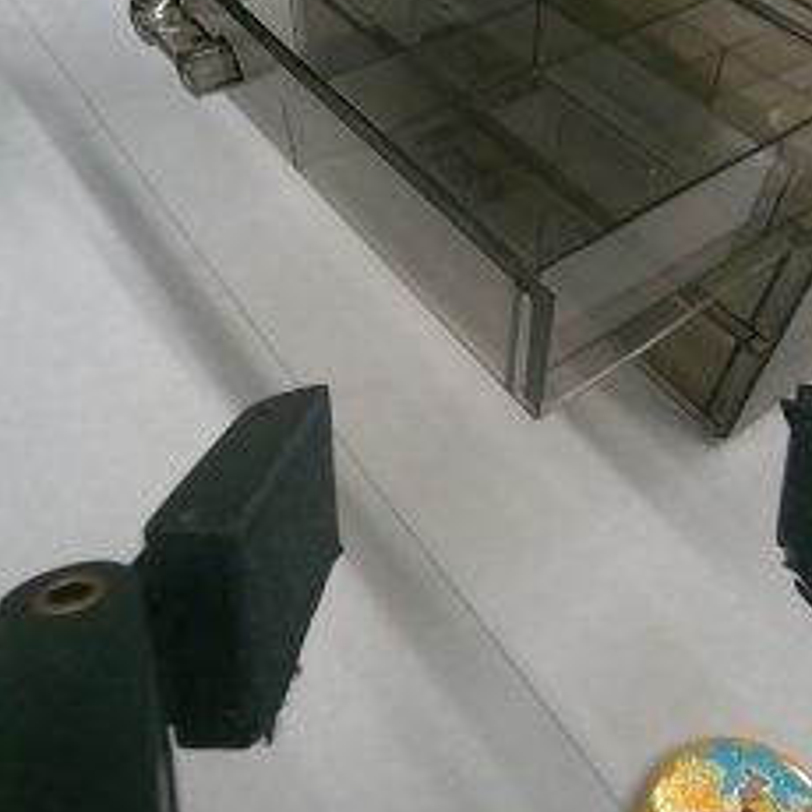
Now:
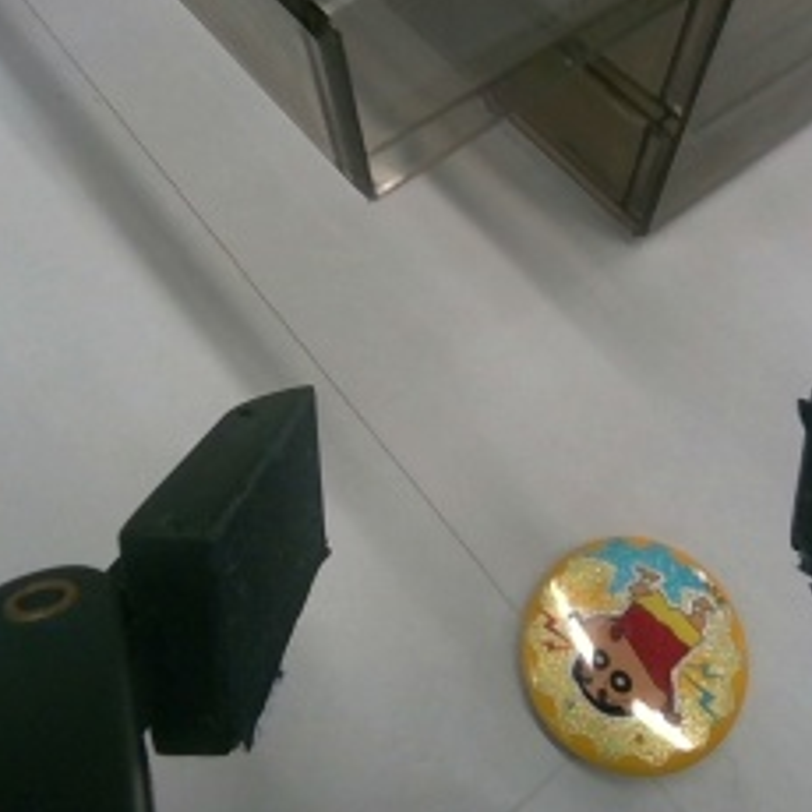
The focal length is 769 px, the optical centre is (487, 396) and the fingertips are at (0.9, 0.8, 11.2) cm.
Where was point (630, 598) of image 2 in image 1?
[741, 803]
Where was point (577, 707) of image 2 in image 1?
out of view
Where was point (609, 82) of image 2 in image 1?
[710, 314]
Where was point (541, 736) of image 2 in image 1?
out of view
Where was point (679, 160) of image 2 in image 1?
[767, 374]
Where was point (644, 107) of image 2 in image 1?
[734, 330]
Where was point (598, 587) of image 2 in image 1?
[709, 790]
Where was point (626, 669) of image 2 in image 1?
out of view
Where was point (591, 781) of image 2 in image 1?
out of view
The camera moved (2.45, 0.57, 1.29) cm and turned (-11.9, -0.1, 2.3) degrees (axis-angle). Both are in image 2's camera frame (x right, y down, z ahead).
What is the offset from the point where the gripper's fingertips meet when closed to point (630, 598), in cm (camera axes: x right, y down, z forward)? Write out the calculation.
Match in image 1: (741, 803)
Lens distortion: small
Corrected for the turn = (741, 803) rotated by (11.9, 0.1, -2.3) degrees = (734, 607)
Disparity in x = 734 - 630 = 104 px
Pixels from centre = 734 - 487 = 247 px
Depth = (focal length * move right - pixels from centre * move ahead) / disparity = (769 * 2.45 - 247 * 1.29) / 104 = (1884.05 - 318.63) / 104 = 1565.42 / 104 = 15.1 cm
Right of the camera = (x - centre x) * depth / focal length = (630 - 487) * 15.1 / 769 = 2.8 cm
Down from the camera = (y - centre y) * depth / focal length = (598 - 396) * 15.1 / 769 = 4.0 cm
Offset = (right, down, depth) - fingertips = (2.8, 4.0, 15.1) - (0.9, 0.8, 11.2) = (1.9, 3.2, 3.9) cm
Between the fingers? no
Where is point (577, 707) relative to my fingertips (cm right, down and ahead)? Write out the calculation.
Match in image 1: out of view, so can't triangulate
Depth ~ 13.9 cm
Right of the camera = (x - centre x) * depth / focal length = (577 - 487) * 13.9 / 769 = 1.6 cm
Down from the camera = (y - centre y) * depth / focal length = (707 - 396) * 13.9 / 769 = 5.6 cm
Offset = (right, down, depth) - fingertips = (1.6, 5.6, 13.9) - (0.9, 0.8, 11.2) = (0.7, 4.8, 2.7) cm
Between the fingers? no
